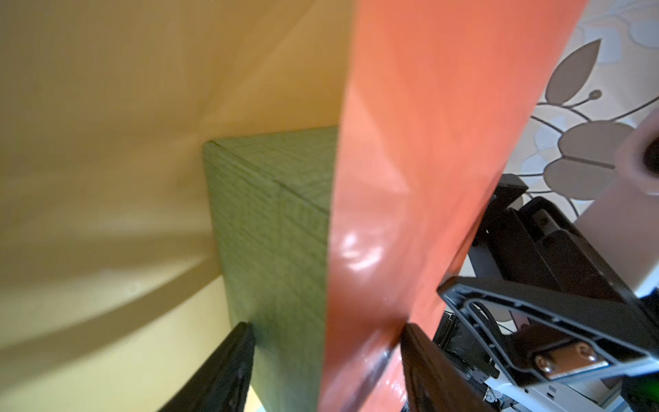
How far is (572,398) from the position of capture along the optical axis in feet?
1.058

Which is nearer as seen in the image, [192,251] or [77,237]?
[77,237]

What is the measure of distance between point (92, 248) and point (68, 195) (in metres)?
0.017

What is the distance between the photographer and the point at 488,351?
153 millimetres

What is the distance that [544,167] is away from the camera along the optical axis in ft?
1.741

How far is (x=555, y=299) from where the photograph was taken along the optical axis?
12.2 centimetres

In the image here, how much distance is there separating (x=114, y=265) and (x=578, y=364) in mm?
225

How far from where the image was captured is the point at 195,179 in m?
0.085

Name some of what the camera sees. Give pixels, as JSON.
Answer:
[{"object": "green gift box", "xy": [271, 232]}]

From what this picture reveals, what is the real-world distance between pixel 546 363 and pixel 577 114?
1.922 ft

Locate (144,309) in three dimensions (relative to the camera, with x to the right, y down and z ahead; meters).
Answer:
(-0.071, 0.037, 0.088)

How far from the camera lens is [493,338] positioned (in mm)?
146

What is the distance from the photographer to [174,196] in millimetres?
82

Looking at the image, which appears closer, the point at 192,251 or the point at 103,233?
the point at 103,233

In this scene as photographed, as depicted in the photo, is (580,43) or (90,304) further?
(580,43)

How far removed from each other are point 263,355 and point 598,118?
2.344 feet

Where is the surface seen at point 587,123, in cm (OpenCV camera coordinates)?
(53.4, -15.9, 47.2)

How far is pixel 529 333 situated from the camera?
0.465ft
